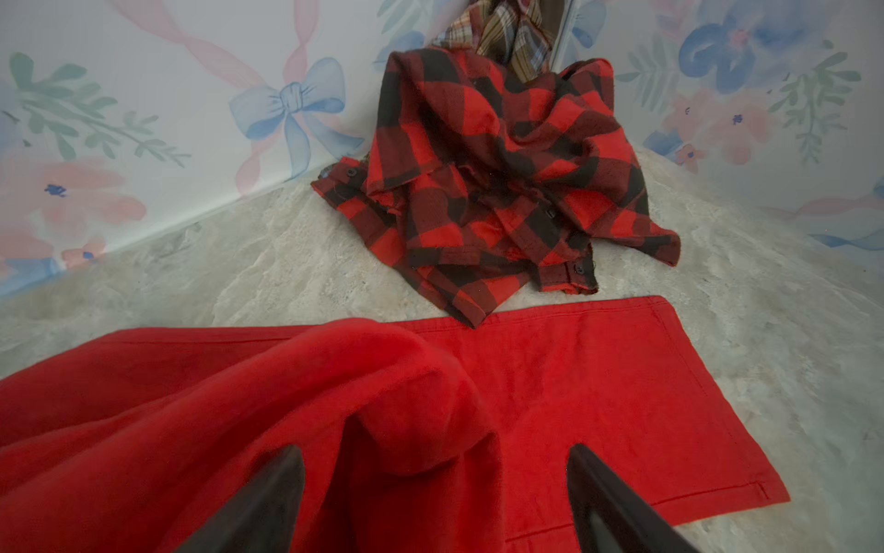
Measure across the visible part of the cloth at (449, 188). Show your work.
Real size ≈ 29.0 cm
Edge pixels: (352, 222), (621, 128)
Size in pixels = √((621 - 352)² + (222 - 128)²) = 285 px
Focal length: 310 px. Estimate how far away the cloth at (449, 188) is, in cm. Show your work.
Depth = focal length × real size / size in pixels = 310 × 29.0 / 285 = 31.5 cm
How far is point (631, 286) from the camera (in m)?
0.34
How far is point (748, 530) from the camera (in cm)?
22.4
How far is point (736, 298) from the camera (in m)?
0.34
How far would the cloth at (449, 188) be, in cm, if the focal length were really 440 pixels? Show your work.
Depth = focal length × real size / size in pixels = 440 × 29.0 / 285 = 44.8 cm
